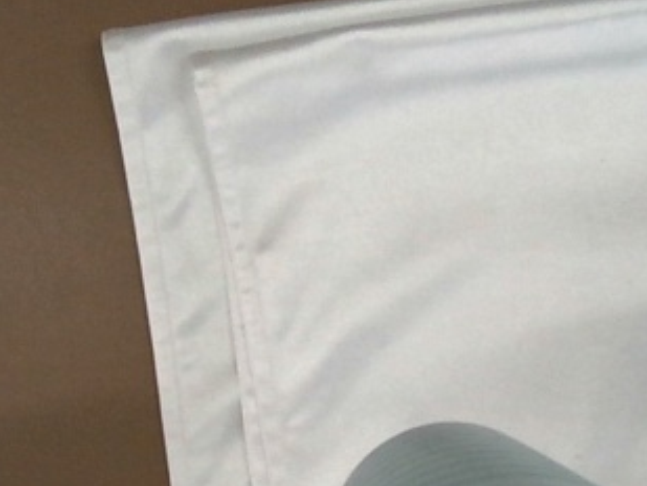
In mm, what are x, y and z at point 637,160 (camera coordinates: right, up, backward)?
(161, 42, -414)

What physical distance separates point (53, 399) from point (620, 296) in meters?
0.30

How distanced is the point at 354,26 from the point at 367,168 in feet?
0.23

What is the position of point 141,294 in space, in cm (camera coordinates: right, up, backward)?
(-9.2, -2.7, -41.9)

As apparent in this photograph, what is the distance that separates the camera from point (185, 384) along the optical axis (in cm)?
41.8

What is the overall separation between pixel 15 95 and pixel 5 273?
0.290 feet

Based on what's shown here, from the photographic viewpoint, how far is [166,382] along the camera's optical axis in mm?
418

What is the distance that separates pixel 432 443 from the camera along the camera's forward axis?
0.20 m

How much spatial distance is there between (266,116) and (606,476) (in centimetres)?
25.8

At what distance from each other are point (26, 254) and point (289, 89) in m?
0.16

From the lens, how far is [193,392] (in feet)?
1.37

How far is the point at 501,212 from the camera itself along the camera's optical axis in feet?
1.36

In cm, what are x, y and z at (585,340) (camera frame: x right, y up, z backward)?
(13.7, -5.1, -41.6)

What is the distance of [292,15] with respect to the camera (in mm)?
414

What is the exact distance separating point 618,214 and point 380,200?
124 mm

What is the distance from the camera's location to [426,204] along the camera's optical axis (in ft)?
1.36

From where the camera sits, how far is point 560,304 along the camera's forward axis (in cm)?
41.6

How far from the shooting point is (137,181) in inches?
16.39
